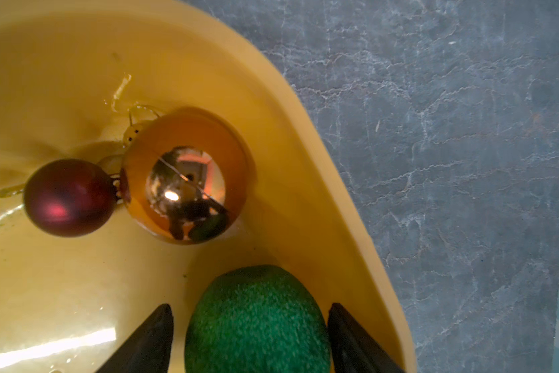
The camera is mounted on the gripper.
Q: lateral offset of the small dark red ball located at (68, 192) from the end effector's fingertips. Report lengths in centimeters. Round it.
7 left
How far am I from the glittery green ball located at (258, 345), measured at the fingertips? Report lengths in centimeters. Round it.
2
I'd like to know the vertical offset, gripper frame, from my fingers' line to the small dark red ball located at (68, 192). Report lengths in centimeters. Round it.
5 up
